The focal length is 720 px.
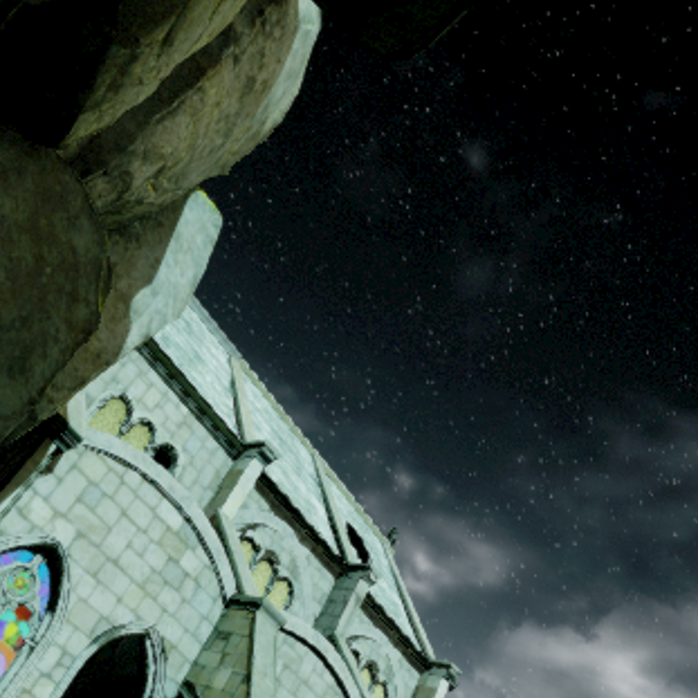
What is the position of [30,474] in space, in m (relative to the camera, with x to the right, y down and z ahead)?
(-5.69, 2.26, 12.02)

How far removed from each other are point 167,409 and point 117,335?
31.2 ft

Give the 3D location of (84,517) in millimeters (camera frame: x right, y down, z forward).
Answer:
(-5159, 3302, 13162)

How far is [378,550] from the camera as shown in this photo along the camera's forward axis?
3060 cm

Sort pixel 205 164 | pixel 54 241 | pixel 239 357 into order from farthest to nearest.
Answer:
pixel 239 357 → pixel 205 164 → pixel 54 241

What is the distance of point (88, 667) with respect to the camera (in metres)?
26.4

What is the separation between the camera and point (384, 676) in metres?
24.2

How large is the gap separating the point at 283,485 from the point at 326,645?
641 cm

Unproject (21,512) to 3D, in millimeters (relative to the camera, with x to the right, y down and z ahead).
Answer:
(-5992, 3013, 12227)

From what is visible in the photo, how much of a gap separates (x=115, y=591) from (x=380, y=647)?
44.3 ft

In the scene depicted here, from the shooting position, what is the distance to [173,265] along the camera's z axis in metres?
11.0

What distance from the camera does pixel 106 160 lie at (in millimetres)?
7834

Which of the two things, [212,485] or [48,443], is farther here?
[212,485]

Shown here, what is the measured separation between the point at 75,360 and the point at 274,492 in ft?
43.6

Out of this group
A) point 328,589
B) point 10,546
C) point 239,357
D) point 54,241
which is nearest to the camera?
point 54,241

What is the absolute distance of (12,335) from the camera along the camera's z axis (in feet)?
20.3

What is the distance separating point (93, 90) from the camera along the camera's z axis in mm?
5493

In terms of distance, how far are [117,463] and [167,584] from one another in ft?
9.19

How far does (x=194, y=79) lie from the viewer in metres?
8.82

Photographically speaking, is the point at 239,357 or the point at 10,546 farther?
the point at 239,357

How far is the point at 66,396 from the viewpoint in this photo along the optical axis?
9.15m

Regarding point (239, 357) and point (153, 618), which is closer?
point (153, 618)

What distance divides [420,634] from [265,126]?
69.9ft
